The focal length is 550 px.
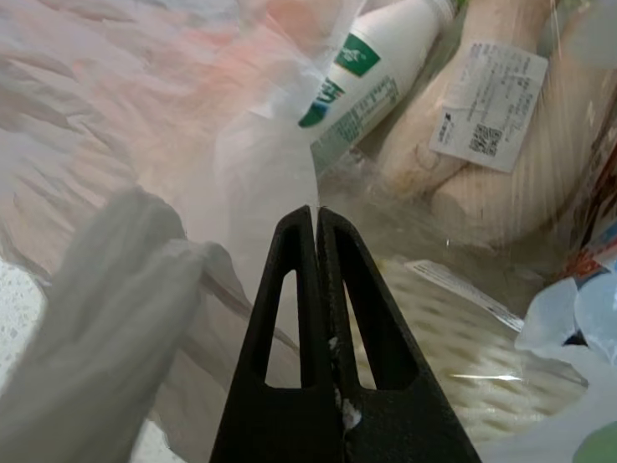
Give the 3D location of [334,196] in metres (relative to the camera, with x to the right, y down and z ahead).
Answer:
(0.012, -0.018, 0.280)

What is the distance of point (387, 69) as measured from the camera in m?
0.286

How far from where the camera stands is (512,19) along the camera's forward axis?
11.15 inches

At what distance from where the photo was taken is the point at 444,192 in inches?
10.84

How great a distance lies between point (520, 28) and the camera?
11.09 inches

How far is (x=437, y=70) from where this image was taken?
288mm

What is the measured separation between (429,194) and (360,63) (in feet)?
0.244

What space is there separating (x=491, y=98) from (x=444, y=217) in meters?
0.061

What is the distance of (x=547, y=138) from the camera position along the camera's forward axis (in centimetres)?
26.8

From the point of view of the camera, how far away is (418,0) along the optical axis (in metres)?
0.306

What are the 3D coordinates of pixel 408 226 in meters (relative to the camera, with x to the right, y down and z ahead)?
(0.048, -0.003, 0.273)

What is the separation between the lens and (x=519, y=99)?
0.271 meters

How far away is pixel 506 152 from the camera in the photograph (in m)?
0.267

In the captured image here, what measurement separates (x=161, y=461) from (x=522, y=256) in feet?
0.678

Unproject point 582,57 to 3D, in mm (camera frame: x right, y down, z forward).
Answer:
(131, -84, 276)
